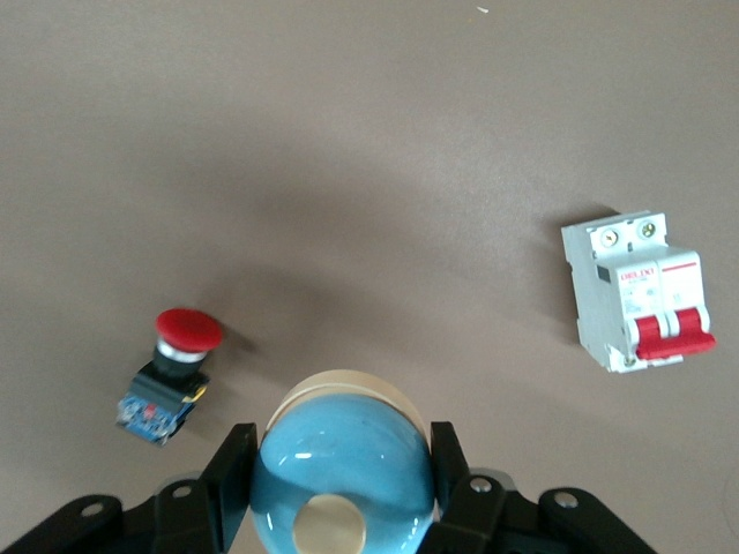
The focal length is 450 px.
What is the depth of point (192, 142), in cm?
26.3
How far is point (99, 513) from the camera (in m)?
0.102
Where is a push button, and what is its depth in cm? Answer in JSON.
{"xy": [171, 368], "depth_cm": 25.8}
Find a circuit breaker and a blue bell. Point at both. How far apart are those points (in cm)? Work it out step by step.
Circuit breaker: pixel (639, 289), depth ≈ 19.8 cm
Blue bell: pixel (343, 472), depth ≈ 12.5 cm
Difference across the image ≈ 13.7 cm
Depth difference = 19.8 − 12.5 = 7.3 cm
Distance = √(difference across the image² + depth difference²) = √(13.7² + 7.3²) = 15.5 cm
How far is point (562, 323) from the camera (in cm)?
26.7
